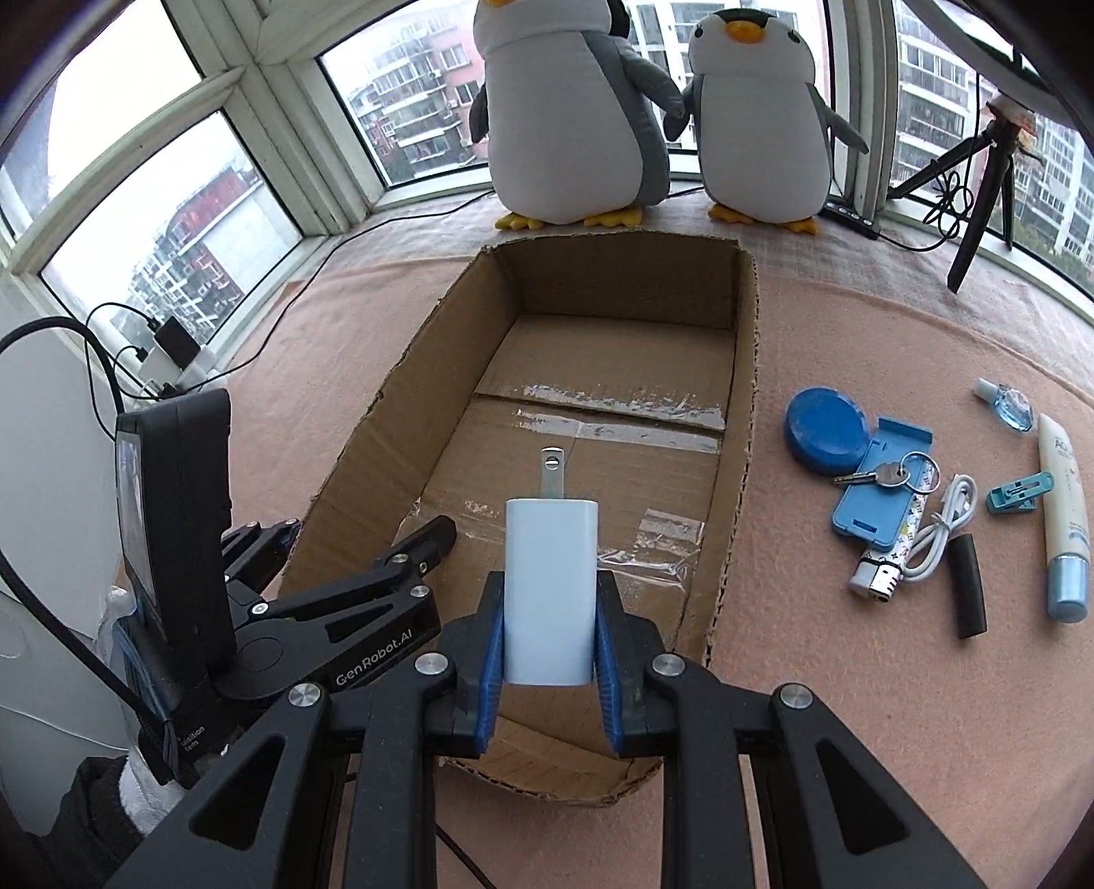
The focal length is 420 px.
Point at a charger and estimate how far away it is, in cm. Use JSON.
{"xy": [548, 529], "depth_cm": 10.5}
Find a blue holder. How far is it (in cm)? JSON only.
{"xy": [872, 513], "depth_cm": 15.8}
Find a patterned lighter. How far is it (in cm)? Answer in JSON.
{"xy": [879, 572], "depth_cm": 14.4}
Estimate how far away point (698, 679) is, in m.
0.073
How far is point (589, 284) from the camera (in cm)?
25.2
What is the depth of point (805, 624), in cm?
15.5
